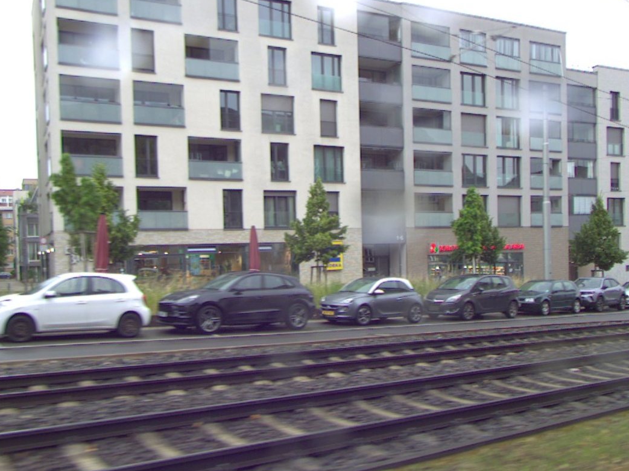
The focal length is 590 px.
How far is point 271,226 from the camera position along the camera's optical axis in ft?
122

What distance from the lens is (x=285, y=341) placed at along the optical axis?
11.8 metres

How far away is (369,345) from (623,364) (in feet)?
14.6

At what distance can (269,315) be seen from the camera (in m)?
15.9

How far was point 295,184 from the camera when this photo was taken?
3801cm

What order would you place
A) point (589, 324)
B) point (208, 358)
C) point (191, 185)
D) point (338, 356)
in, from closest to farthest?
1. point (208, 358)
2. point (338, 356)
3. point (589, 324)
4. point (191, 185)

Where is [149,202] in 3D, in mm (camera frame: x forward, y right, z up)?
(38226, -10755, 2092)

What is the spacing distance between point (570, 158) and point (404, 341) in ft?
151

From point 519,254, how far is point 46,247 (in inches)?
1349

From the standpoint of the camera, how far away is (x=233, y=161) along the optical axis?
35.9 meters

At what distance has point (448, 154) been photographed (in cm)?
4428

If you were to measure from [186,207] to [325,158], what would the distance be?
1019cm

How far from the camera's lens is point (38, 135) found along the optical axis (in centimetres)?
3745

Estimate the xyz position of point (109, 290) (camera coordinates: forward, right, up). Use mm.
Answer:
(14678, -5201, -1316)

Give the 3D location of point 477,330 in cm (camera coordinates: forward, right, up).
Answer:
(1517, 410, -232)

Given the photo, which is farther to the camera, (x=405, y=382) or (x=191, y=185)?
(x=191, y=185)

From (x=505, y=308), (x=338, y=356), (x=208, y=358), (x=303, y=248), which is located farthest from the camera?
(x=303, y=248)

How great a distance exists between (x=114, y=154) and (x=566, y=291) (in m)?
23.7

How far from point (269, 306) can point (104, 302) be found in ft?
15.1

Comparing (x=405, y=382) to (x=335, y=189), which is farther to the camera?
(x=335, y=189)

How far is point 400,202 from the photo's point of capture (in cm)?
4226

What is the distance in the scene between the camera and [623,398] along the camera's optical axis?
733 centimetres

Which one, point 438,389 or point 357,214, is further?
point 357,214
